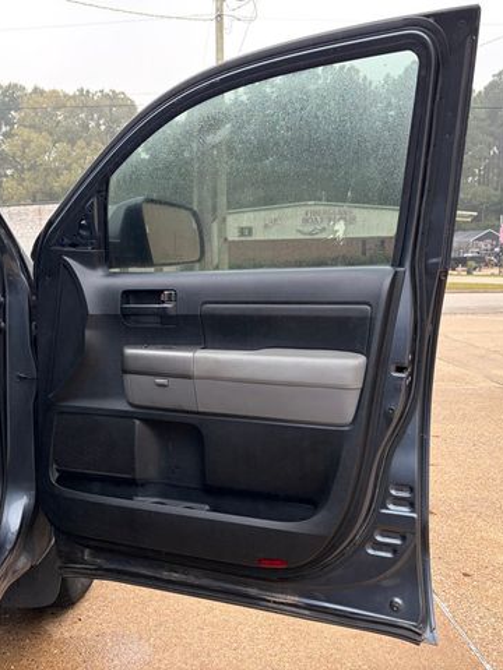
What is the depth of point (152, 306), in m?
1.580
